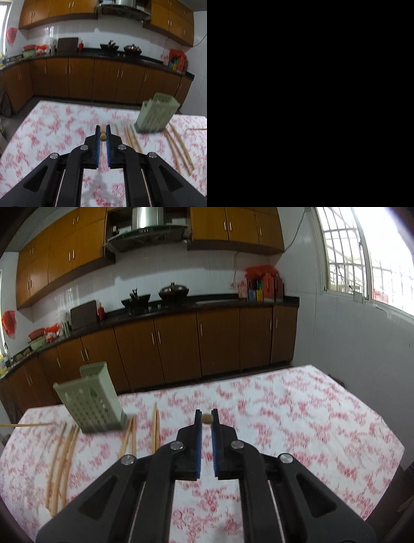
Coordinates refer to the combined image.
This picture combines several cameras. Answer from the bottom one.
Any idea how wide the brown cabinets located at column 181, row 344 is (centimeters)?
Approx. 36.5 cm.
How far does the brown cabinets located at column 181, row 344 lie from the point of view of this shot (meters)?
Approx. 1.408 m.
